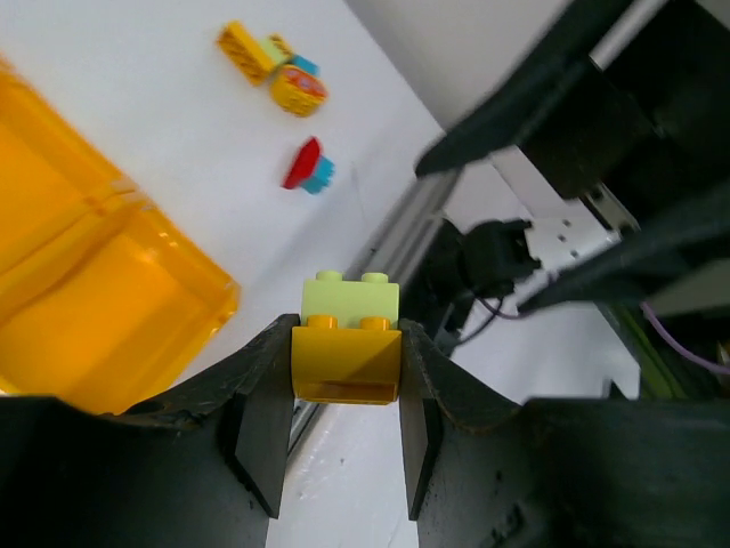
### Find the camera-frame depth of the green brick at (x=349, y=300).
5.7 inches

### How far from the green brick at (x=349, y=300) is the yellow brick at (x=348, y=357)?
0.9 inches

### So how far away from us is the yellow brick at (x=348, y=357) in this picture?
5.1 inches

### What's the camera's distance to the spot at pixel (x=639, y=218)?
8.0 inches

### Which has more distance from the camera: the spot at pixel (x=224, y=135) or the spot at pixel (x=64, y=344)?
the spot at pixel (x=224, y=135)

